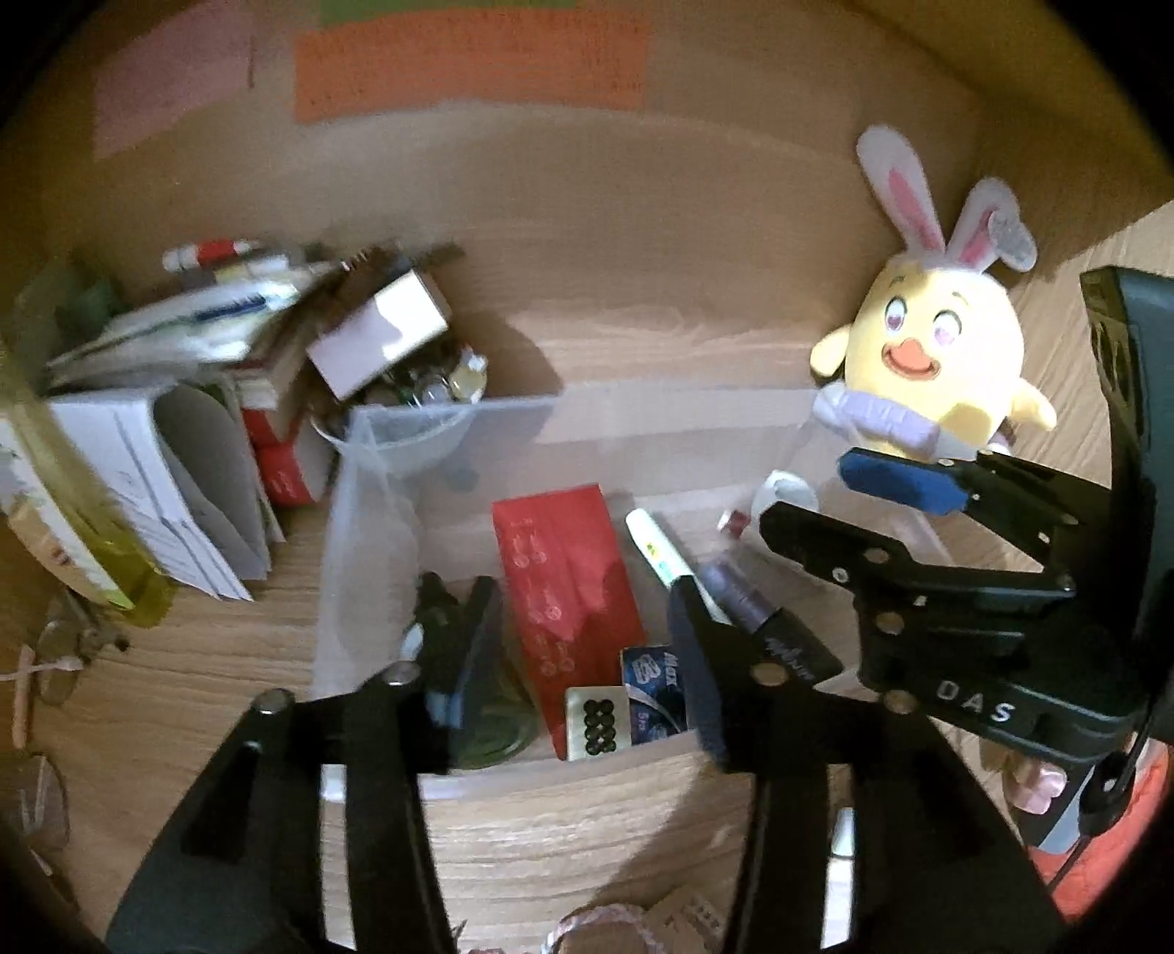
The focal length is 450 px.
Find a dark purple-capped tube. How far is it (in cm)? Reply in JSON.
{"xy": [771, 630], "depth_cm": 18.3}
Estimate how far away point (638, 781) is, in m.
0.154
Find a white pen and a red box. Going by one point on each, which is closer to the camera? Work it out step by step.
White pen: pixel (652, 551), depth ≈ 22.0 cm
Red box: pixel (565, 573), depth ≈ 19.8 cm
Comparison: 19.8 < 22.0
Answer: red box
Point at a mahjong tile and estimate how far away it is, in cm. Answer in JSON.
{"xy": [599, 722], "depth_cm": 15.2}
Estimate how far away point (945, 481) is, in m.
0.130
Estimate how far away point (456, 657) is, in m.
0.084
